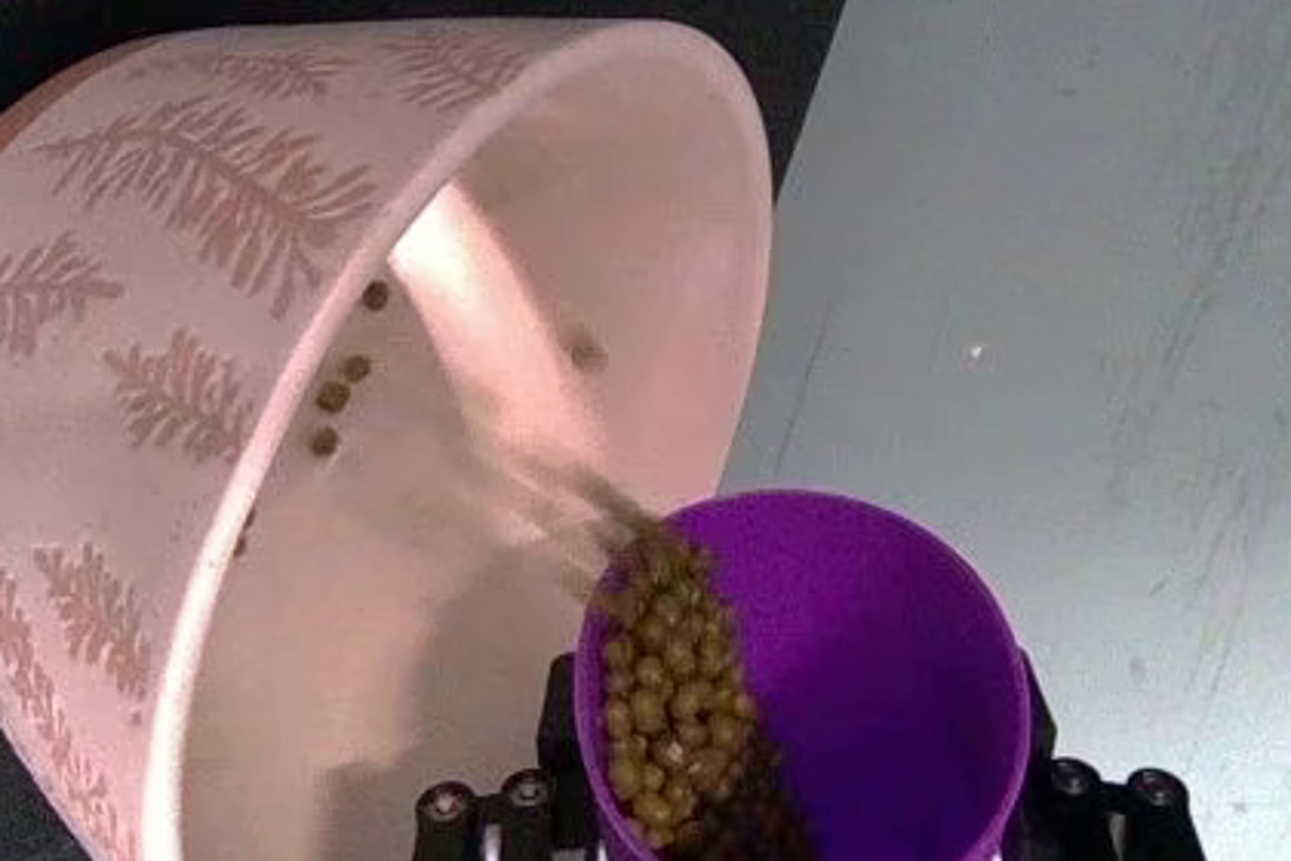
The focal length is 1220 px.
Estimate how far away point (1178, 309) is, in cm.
66.8
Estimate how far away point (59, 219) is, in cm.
13.5
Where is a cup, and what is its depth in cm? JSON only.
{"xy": [219, 333], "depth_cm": 11.3}
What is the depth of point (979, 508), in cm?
69.4
